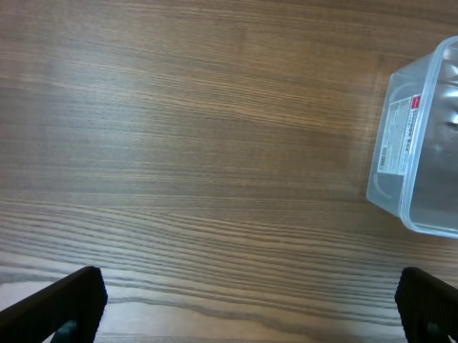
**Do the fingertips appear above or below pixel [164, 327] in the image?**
above

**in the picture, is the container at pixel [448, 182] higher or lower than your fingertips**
higher

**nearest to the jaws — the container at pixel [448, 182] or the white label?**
the white label

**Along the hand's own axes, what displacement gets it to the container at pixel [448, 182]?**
25.3 cm right; 11.4 cm down; 28.2 cm forward

